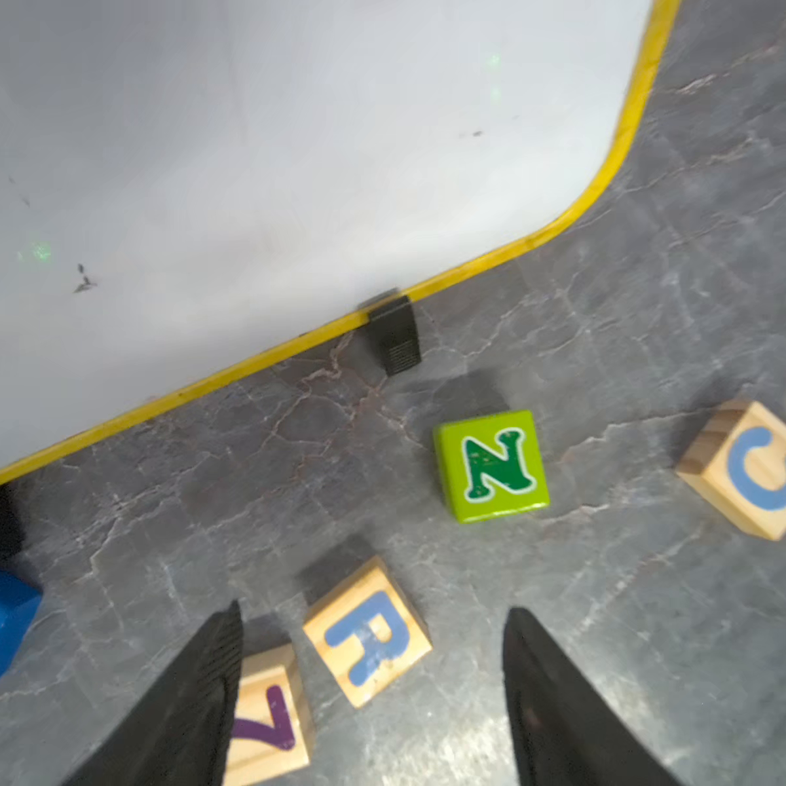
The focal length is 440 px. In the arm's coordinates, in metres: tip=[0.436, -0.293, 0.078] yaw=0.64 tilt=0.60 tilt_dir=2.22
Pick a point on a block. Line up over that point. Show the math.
Block: at (749, 465)
Spot straight below the gripper: (357, 580)
Offset right in the image ≈ 0.122 m
Offset up in the image ≈ 0.034 m
Image right, in the arm's axes = (cos(yaw), sin(yaw)) = (cos(0.64), sin(0.64)) = (0.802, 0.597)
Image up, in the arm's axes = (-sin(yaw), cos(yaw)) = (-0.597, 0.802)
Move = offset right × image right + offset up × image up = 0.122 × (0.802, 0.597) + 0.034 × (-0.597, 0.802) = (0.078, 0.100) m
Target = tip + move = (0.436, -0.293) + (0.078, 0.100) = (0.514, -0.193) m
Distance to move = √(0.078² + 0.100²) = 0.127 m
Lined up before moving (within 0.02 m)? 0.127 ≥ 0.02, so no
